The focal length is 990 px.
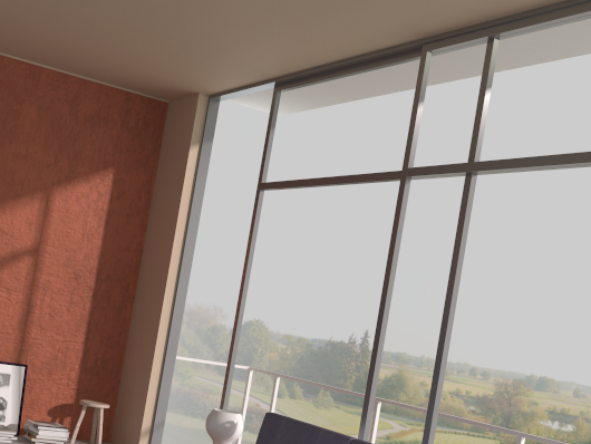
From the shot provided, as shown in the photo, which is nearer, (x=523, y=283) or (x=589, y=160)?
(x=589, y=160)

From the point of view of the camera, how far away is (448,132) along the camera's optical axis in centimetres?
2467

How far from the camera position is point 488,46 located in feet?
17.1

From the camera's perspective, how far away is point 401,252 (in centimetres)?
2443

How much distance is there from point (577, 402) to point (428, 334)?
383 cm

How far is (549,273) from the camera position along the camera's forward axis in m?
23.9

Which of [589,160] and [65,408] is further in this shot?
[65,408]

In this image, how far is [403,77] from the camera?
6.49 meters

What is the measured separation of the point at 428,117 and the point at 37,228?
18.0 metres

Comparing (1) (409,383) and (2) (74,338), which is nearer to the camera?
(2) (74,338)

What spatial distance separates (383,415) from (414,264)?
377 centimetres

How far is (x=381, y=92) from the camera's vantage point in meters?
6.94

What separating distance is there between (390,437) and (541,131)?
8.30m

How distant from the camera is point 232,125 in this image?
25.4 m

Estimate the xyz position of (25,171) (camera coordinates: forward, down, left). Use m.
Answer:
(7.72, -0.39, 2.11)

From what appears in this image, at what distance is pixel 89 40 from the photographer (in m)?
6.86

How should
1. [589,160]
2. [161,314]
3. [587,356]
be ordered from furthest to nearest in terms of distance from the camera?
1. [587,356]
2. [161,314]
3. [589,160]

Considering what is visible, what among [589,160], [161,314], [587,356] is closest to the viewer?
[589,160]

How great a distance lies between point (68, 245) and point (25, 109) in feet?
3.64

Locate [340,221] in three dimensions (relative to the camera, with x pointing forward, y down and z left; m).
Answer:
(24.72, -0.01, -1.12)

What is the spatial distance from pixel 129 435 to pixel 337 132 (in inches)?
705

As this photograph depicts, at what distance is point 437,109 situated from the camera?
24775 millimetres

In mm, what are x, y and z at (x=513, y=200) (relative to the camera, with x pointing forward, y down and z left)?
(24237, -515, -5286)
